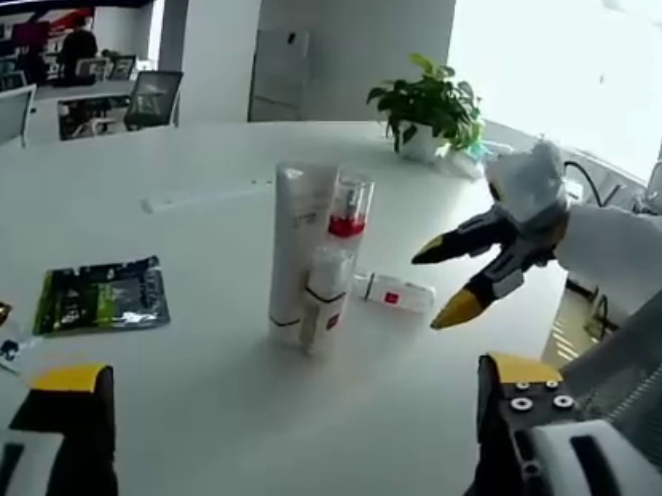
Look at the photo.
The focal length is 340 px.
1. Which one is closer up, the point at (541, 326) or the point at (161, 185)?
The point at (541, 326)
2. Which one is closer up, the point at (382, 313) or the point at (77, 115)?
The point at (382, 313)
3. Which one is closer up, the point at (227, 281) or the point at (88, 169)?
The point at (227, 281)
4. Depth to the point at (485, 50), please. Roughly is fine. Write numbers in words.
Eighty inches
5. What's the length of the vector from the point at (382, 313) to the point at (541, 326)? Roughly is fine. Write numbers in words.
Ten inches
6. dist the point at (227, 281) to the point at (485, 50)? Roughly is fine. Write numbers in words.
One hundred one inches
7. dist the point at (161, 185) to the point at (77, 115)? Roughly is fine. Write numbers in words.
One hundred four inches
